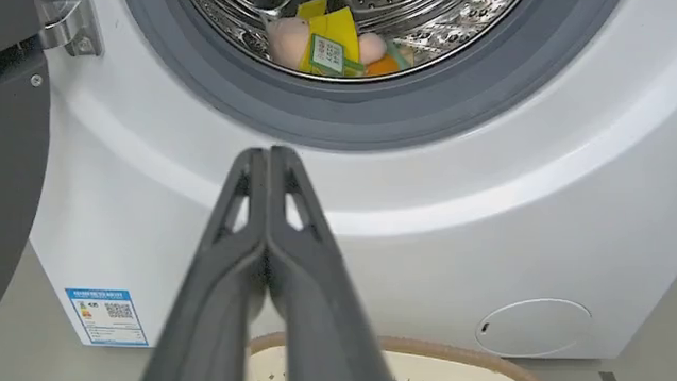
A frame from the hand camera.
<question>Let me know the depth of the spot at (3, 362). I need it in m. Roughly is fine. Use a full sentence.</question>
<answer>The distance from the camera to the spot at (3, 362) is 0.61 m.</answer>
<question>the spot at (193, 92) further than 0.9 m from cam
Yes or no?</question>
<answer>No</answer>
<question>I'd like to know the distance between the spot at (193, 92) and the spot at (141, 209). I need it in m. Roughly is fine. Use a full sentence.</question>
<answer>The direct distance between the spot at (193, 92) and the spot at (141, 209) works out to 0.13 m.</answer>
<question>Is the camera closer to the spot at (620, 139) than to the spot at (442, 293)? Yes or no?</question>
<answer>Yes</answer>
<question>distance between the spot at (643, 85) and the spot at (421, 114) in m? Roughly is fine. Reply in plain English.</question>
<answer>Straight-line distance, the spot at (643, 85) to the spot at (421, 114): 0.16 m.</answer>
<question>Tell me the distance from the viewpoint to the spot at (141, 209). I need it in m. Roughly is fine. Use a full sentence.</question>
<answer>From where the picture was taken, the spot at (141, 209) is about 0.45 m away.</answer>
